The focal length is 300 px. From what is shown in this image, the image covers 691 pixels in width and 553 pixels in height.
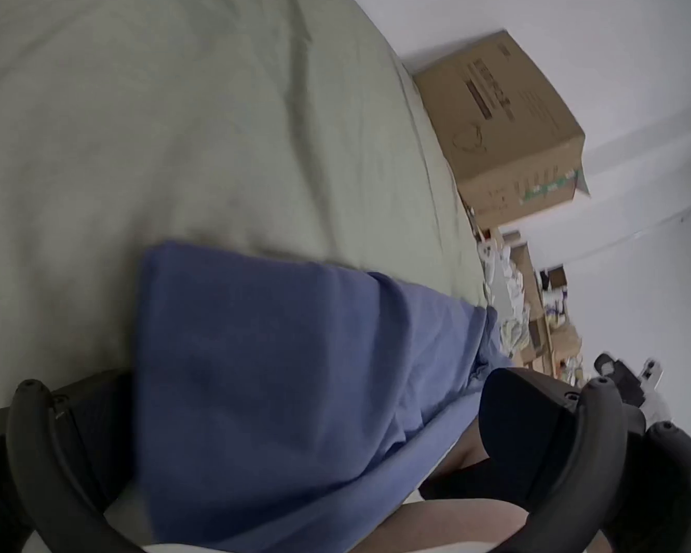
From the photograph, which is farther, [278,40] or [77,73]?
[278,40]

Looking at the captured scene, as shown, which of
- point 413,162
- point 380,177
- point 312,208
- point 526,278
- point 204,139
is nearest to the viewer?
point 204,139

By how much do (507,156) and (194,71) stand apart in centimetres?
94.6

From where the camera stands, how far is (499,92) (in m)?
0.832

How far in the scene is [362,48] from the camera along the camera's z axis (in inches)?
19.24

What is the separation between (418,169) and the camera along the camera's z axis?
50.4 centimetres

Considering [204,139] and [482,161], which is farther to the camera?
[482,161]

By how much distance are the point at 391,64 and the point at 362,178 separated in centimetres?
67.7

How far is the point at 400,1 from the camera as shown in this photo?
2.361ft

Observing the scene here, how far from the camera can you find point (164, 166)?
111 millimetres

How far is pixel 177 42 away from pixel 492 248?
1.006 meters

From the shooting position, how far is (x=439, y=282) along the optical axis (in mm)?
425

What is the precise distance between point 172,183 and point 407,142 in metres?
0.488

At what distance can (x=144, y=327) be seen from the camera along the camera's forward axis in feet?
0.254

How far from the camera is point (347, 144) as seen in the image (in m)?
0.276

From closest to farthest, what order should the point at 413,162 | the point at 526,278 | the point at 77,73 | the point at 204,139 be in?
the point at 77,73
the point at 204,139
the point at 413,162
the point at 526,278

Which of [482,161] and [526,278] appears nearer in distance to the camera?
[482,161]

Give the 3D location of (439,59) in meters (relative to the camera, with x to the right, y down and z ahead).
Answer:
(0.427, -0.897, 0.989)

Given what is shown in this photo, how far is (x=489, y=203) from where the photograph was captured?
40.72 inches

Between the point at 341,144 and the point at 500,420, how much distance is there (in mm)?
259

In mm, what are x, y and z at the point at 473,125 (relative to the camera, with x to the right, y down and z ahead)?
(461, -505, 881)

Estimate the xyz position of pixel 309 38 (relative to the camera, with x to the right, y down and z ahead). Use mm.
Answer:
(-38, -288, 278)
